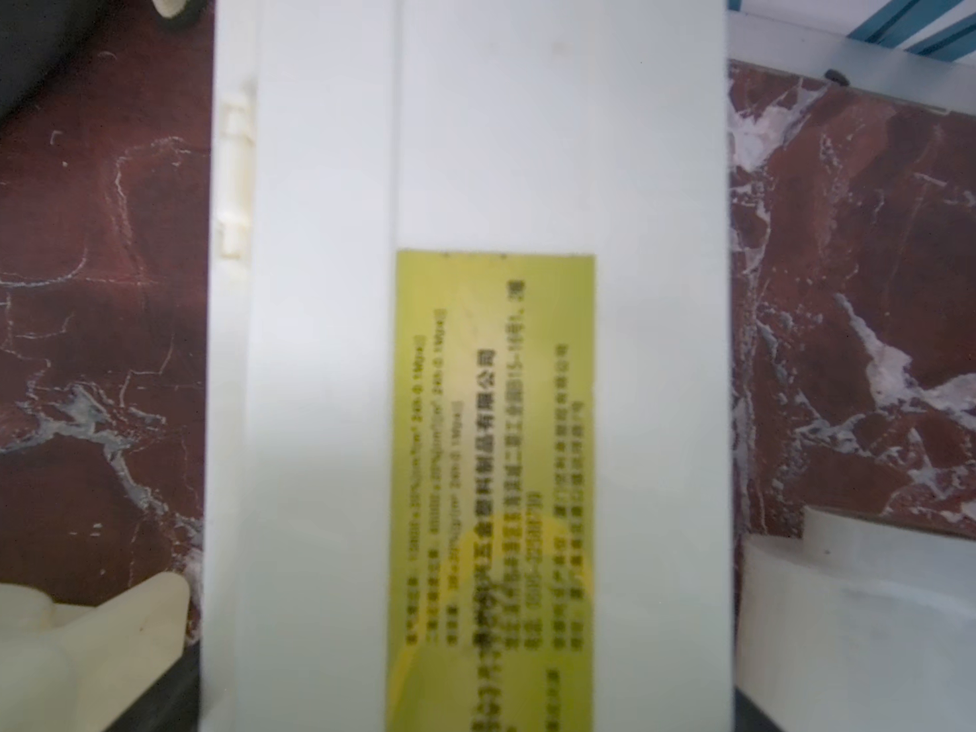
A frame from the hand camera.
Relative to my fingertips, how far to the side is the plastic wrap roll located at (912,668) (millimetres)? right by 112
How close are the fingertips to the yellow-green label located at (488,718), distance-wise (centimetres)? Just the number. 3.3
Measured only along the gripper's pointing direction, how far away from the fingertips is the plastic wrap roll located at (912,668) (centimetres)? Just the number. 0.5
